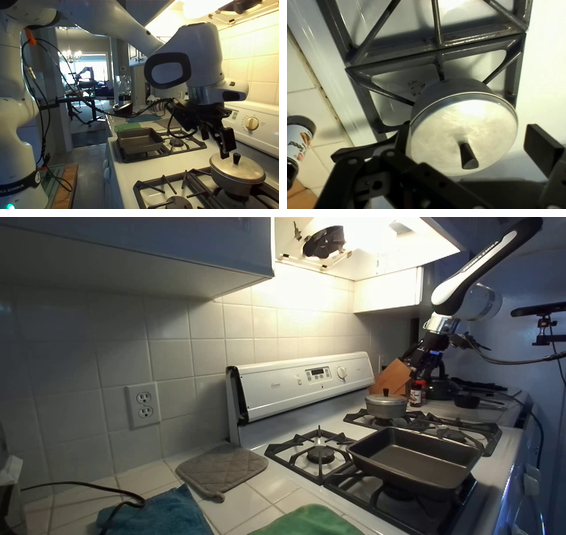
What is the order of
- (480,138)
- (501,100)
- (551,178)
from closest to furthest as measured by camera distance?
(551,178)
(501,100)
(480,138)

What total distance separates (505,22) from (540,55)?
0.094 metres

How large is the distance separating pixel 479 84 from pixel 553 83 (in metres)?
0.182

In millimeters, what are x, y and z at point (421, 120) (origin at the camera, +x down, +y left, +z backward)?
(20, 6, -260)

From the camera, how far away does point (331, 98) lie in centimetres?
32.7

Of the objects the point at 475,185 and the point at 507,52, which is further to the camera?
the point at 507,52

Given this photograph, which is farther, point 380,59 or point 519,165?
point 519,165

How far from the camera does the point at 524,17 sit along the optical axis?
29.3cm

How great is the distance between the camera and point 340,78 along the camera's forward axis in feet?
1.020

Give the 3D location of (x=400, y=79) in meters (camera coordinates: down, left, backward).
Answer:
(-0.039, 0.041, -0.334)

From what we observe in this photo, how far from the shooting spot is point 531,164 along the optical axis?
518 mm

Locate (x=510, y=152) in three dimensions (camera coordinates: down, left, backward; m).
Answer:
(0.109, -0.191, -0.482)

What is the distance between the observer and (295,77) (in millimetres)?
294

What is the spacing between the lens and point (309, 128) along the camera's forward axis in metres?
0.330

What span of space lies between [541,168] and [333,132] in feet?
1.067

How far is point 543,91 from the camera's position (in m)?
0.383

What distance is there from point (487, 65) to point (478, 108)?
11.1 cm

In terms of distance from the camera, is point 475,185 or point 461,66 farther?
point 461,66

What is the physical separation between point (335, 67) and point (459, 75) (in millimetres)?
186

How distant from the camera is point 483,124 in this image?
0.272m

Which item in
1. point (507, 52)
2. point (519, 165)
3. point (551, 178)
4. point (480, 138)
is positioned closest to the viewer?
point (551, 178)

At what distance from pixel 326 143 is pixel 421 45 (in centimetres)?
23.8

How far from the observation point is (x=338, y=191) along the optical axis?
87 millimetres
